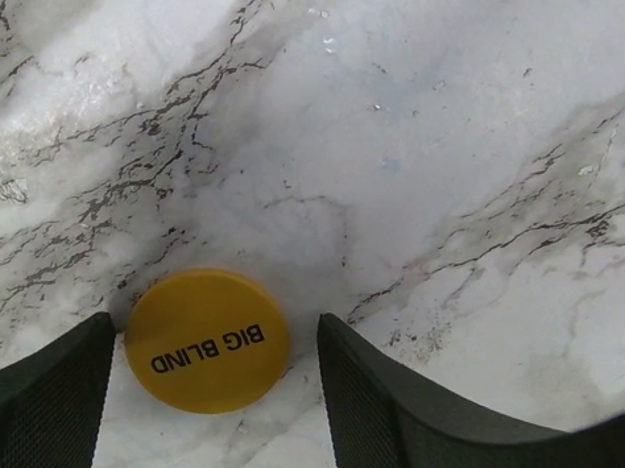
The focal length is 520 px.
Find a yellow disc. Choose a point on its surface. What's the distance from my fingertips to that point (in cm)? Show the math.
Where the fingertips would meet: pixel (214, 325), depth ≈ 14.9 cm
Yellow disc: pixel (208, 335), depth ≈ 15.0 cm
Forward = object depth - fingertip depth = 15.0 - 14.9 = 0.1 cm
Right of the fingertips ≈ -0.2 cm
Down from the fingertips ≈ 0.3 cm
Straight-line distance = √(forward² + right² + down²) = √(0.1² + (-0.2)² + 0.3²) = 0.4 cm
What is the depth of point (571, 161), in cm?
13.4
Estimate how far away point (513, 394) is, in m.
0.16
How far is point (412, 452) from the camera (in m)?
0.07
